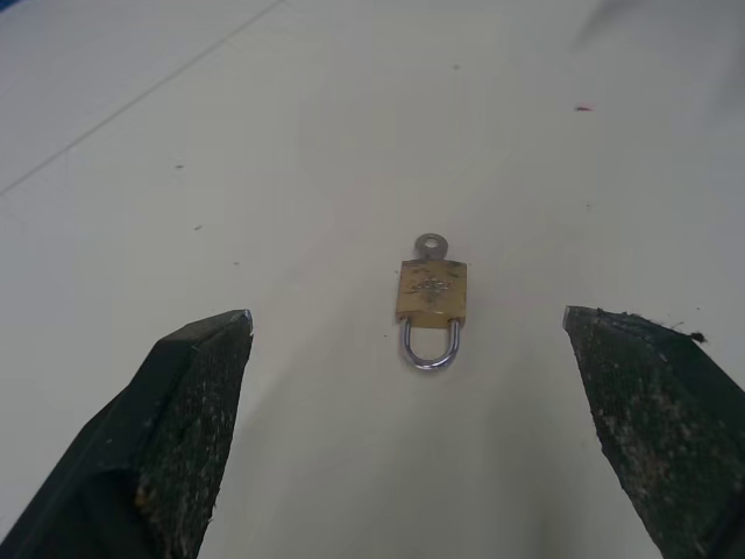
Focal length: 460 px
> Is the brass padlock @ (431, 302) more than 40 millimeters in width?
Nope.
